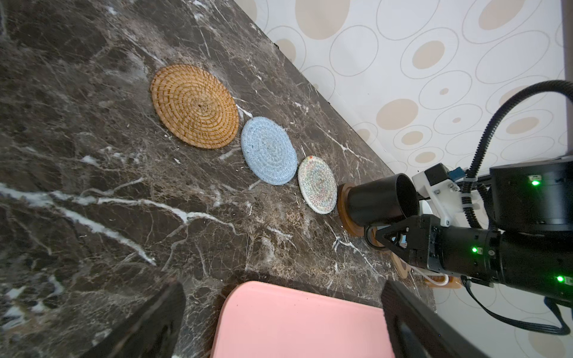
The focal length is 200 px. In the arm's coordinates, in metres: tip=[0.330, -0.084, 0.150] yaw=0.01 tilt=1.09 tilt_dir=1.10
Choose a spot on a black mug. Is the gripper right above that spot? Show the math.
Black mug: pixel (381, 201)
Spot straight below the gripper: (182, 288)
Error right in the picture ≈ 0.273 m
Error up in the picture ≈ 0.117 m
Picture right, in the arm's axes = (cos(yaw), sin(yaw)) = (cos(0.01), sin(0.01)) = (1.000, 0.010)
Picture up, in the arm's axes = (-sin(yaw), cos(yaw)) = (-0.010, 1.000)
Move = error right × picture right + error up × picture up = 0.273 × (1.000, 0.010) + 0.117 × (-0.010, 1.000) = (0.272, 0.120) m
Goal = tip + move = (0.330, -0.084) + (0.272, 0.120) = (0.602, 0.036) m
Distance to move = √(0.272² + 0.120²) = 0.297 m
Lined up (within 0.02 m)? 0.297 ≥ 0.02, so no
